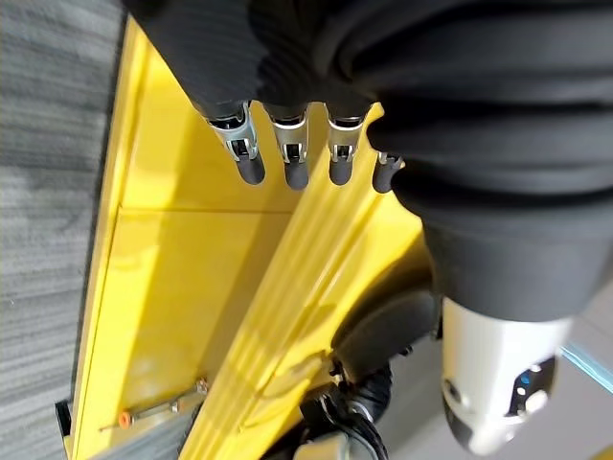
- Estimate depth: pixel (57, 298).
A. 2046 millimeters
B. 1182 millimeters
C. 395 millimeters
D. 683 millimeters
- D
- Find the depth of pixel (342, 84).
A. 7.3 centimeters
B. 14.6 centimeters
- A
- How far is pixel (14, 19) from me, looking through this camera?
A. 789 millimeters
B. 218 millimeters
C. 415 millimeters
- C
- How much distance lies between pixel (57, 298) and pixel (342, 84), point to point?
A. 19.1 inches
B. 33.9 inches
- B
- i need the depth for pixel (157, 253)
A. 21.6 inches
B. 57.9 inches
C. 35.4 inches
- A
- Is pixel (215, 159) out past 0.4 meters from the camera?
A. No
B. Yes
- B
